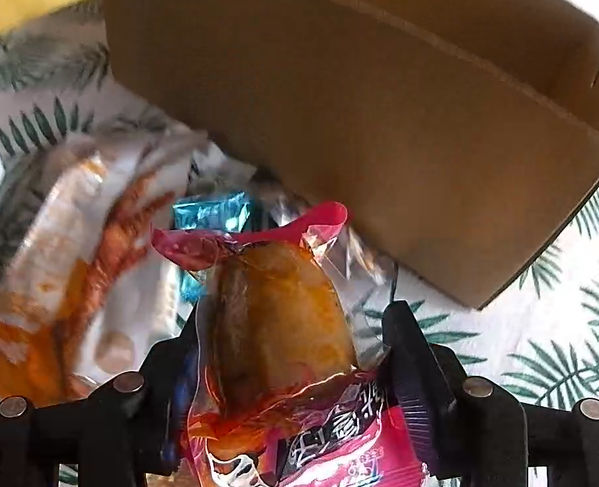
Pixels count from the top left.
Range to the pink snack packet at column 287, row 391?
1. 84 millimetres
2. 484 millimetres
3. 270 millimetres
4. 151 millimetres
1.
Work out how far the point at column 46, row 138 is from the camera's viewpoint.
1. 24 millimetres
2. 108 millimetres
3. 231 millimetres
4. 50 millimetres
3.
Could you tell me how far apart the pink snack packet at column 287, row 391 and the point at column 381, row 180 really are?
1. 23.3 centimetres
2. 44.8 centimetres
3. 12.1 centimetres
3.
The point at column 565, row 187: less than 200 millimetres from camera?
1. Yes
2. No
1.
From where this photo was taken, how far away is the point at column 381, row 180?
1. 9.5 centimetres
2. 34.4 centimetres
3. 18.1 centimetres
3.
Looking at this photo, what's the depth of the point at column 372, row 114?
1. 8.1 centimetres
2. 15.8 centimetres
2.
